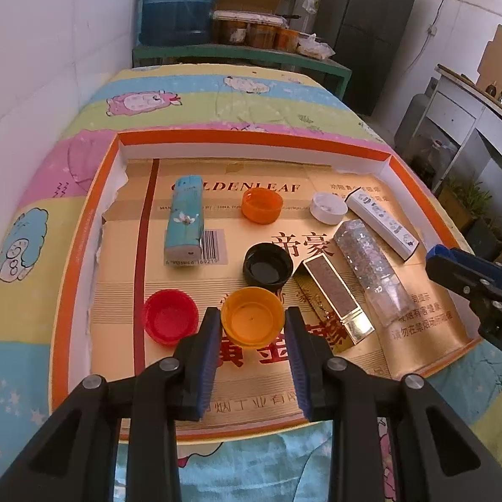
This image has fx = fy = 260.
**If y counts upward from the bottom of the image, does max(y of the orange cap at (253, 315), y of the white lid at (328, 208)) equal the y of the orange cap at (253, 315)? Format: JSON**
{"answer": "no"}

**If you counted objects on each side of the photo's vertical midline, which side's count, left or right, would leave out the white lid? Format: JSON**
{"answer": "left"}

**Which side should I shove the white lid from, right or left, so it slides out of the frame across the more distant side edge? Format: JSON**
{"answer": "right"}

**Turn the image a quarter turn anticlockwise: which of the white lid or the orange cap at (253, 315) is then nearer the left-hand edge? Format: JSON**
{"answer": "the white lid"}

